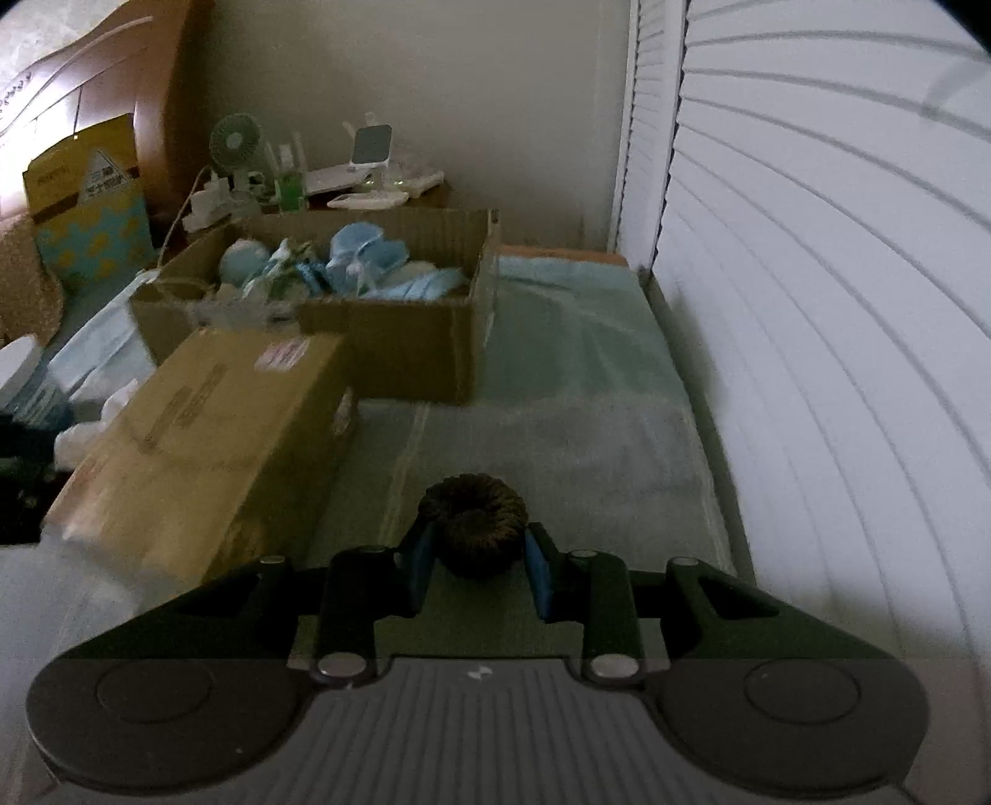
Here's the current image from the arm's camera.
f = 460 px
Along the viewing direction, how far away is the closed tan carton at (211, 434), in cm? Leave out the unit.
14.8
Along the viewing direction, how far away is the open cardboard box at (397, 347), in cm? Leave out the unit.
21.6
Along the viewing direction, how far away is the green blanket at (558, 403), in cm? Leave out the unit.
24.0
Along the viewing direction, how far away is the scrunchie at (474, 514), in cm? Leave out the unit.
13.5
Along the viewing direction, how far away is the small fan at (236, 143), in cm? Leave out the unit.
59.3
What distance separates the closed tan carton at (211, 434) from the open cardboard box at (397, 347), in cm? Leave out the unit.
9.8
